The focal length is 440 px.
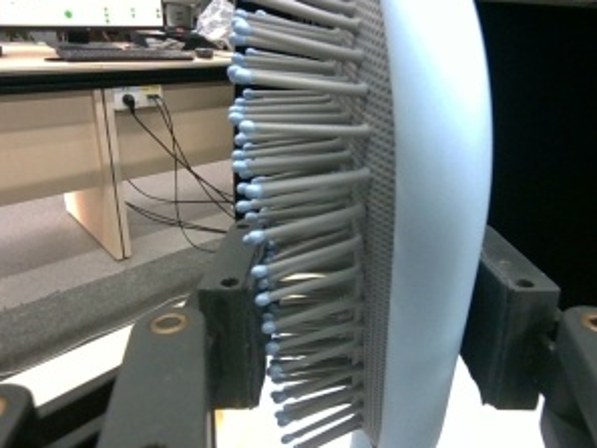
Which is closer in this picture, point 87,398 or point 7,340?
point 87,398

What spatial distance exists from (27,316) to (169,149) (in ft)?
2.477

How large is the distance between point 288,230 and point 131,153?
5.571 ft

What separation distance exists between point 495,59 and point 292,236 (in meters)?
1.112

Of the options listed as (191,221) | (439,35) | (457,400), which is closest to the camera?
(439,35)

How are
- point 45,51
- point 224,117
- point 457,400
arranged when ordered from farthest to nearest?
point 224,117
point 45,51
point 457,400

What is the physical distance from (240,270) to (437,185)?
0.038m

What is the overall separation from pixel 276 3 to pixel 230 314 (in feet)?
0.182

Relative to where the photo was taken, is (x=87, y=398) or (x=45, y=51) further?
(x=45, y=51)

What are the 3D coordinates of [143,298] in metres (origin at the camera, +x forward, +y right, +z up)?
(1.610, -0.557, -0.269)

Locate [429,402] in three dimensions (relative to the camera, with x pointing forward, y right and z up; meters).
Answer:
(0.079, 0.024, -0.033)

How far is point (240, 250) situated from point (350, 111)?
3.4 centimetres

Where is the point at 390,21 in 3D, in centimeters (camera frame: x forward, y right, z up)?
(6.3, 1.4, 3.0)

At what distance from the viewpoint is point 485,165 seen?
0.210ft

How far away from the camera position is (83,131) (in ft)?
4.933

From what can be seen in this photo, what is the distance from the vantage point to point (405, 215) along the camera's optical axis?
0.067 metres

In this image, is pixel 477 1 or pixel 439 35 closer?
pixel 439 35

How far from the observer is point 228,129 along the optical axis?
1905 mm

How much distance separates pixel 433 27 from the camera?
60 mm

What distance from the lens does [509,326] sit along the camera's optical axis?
7.6 cm

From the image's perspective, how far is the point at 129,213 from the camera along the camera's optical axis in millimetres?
2106

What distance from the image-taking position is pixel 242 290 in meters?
0.074

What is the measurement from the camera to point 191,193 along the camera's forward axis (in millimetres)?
2319
